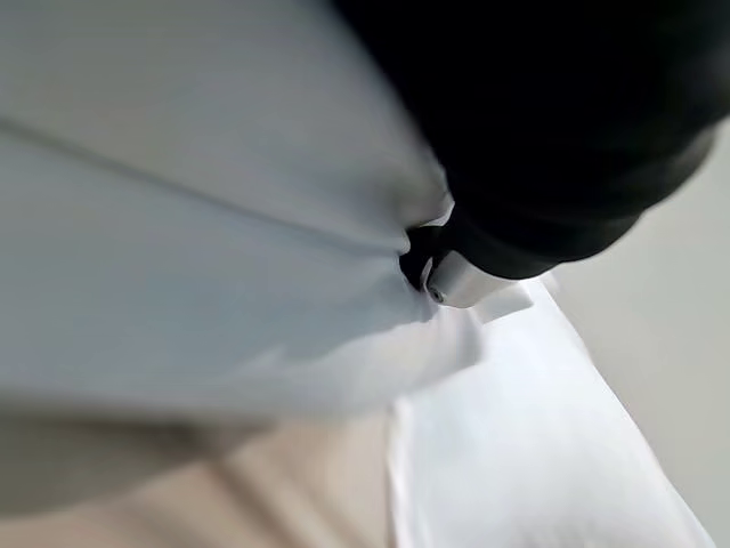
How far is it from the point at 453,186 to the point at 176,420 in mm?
87

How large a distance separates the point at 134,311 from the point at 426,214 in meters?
0.08

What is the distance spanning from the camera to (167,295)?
0.09 meters

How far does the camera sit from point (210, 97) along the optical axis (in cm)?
6.6

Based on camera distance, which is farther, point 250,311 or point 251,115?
point 250,311

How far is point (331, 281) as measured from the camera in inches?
4.25

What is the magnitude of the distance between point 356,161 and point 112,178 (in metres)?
0.06

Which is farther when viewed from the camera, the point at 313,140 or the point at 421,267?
the point at 421,267

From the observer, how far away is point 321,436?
116 millimetres

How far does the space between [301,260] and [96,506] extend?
77 millimetres

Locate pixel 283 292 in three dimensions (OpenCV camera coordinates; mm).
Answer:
(-25, 0, 101)

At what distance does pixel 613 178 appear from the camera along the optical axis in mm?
61

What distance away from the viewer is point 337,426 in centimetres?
12.1

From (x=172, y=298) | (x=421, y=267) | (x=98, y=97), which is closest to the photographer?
(x=98, y=97)

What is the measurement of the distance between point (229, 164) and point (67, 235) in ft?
0.12

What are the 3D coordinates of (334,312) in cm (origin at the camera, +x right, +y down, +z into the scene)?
(-1.2, 0.6, 11.3)

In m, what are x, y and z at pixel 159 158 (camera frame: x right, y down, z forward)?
(-0.043, -0.027, 0.072)

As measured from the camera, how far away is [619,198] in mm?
64

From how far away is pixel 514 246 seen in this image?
8.3cm

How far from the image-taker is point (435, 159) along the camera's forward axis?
0.09 m

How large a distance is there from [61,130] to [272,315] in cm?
5.8

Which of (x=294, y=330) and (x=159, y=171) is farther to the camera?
(x=294, y=330)

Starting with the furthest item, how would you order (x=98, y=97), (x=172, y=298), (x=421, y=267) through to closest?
(x=421, y=267) > (x=172, y=298) > (x=98, y=97)
